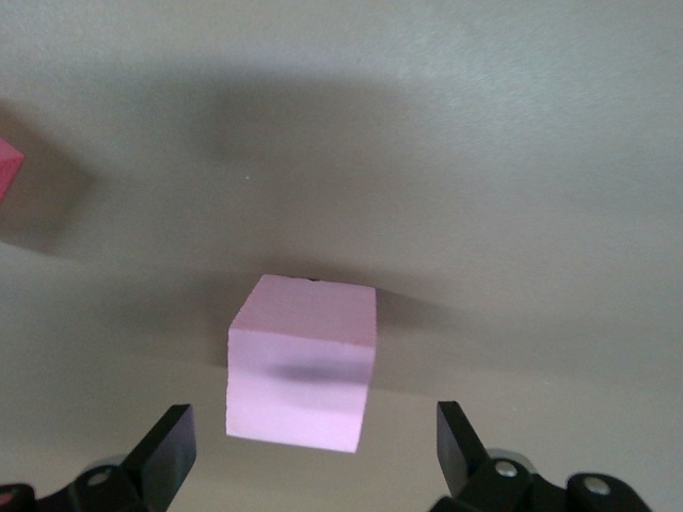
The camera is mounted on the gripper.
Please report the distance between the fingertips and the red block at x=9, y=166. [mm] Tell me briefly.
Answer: I estimate 203 mm.
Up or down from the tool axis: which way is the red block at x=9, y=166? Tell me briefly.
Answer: Shift up.
